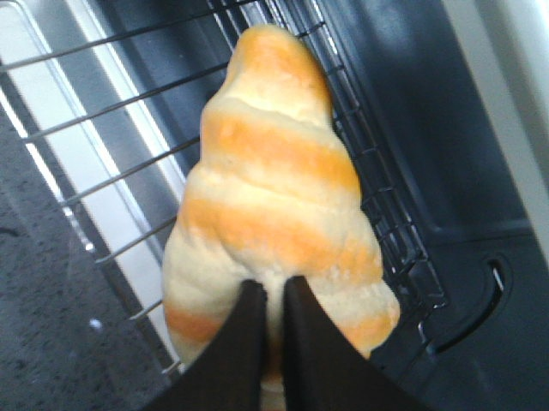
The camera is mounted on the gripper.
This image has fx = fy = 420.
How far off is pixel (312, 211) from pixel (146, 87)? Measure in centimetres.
12.5 cm

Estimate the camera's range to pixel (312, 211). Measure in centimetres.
11.6 cm

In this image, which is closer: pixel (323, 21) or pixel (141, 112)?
pixel (141, 112)

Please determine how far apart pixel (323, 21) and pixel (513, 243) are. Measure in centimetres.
19.7 cm

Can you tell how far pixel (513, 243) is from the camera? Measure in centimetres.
28.3 cm

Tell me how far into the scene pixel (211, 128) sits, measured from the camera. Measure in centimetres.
12.1 cm

